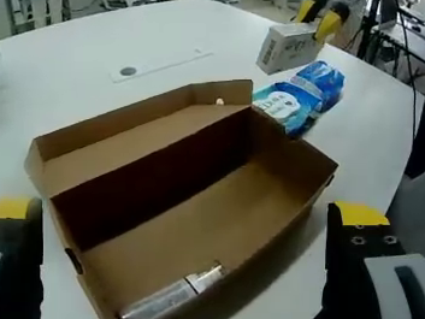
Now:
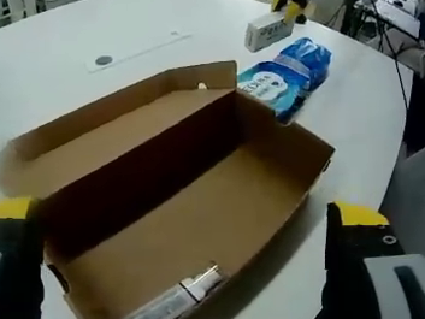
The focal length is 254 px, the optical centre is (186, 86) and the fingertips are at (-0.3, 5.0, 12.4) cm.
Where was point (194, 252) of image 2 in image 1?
[200, 252]
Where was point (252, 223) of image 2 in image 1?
[256, 228]
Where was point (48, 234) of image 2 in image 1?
[64, 225]
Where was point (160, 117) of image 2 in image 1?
[178, 127]
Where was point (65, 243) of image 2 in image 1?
[80, 235]
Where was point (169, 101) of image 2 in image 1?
[187, 113]
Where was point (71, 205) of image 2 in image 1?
[89, 200]
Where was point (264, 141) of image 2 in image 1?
[273, 155]
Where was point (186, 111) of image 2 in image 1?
[202, 123]
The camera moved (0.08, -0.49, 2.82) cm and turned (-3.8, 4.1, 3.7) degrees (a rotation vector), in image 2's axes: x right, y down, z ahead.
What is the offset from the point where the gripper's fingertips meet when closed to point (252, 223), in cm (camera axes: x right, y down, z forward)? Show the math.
In image 1: (256, 228)
Lens distortion: too large to triangulate
Depth: about 26.0 cm
Right of the camera: about 7.6 cm
Down from the camera: about 15.9 cm
Offset = (right, down, depth) - fingertips = (7.6, 15.9, 26.0) - (-0.3, 5.0, 12.4) = (7.9, 10.9, 13.6) cm
Between the fingers? no
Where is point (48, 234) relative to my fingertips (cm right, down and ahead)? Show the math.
In image 1: (64, 225)
Lens distortion: too large to triangulate
Depth: about 19.7 cm
Right of the camera: about -13.9 cm
Down from the camera: about 14.9 cm
Offset = (right, down, depth) - fingertips = (-13.9, 14.9, 19.7) - (-0.3, 5.0, 12.4) = (-13.6, 9.9, 7.3) cm
Between the fingers? no
